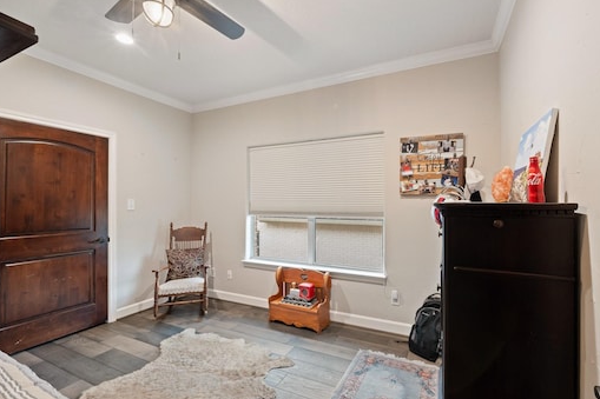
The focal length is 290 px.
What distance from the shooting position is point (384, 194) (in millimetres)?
2853

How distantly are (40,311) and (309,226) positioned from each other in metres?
2.62

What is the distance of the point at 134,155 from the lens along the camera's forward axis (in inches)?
139

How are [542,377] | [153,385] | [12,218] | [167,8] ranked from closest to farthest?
[542,377]
[167,8]
[153,385]
[12,218]

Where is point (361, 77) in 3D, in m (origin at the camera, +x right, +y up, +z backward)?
(0.65, 1.26, -2.98)

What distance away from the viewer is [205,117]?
4099mm

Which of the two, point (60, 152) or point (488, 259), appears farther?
point (60, 152)

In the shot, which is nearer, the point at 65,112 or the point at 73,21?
the point at 73,21

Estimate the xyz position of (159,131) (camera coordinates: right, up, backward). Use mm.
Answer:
(-1733, 851, -3809)

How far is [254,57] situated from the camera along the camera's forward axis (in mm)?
2789

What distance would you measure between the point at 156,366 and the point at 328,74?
310 centimetres

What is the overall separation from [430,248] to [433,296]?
46cm

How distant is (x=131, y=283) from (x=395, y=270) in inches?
117

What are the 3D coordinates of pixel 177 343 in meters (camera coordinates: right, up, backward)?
(-1.10, -1.31, -2.70)

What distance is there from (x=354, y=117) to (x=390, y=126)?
409 mm

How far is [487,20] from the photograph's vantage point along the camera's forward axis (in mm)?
2109

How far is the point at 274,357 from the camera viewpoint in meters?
2.40

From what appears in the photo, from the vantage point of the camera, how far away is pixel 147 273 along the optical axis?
11.9ft

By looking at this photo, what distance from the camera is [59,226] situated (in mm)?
2947

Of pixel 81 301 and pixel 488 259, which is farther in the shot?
pixel 81 301

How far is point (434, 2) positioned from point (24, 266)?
3.95 metres

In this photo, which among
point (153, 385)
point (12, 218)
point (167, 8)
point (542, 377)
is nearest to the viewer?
point (542, 377)

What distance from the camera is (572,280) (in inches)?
34.9
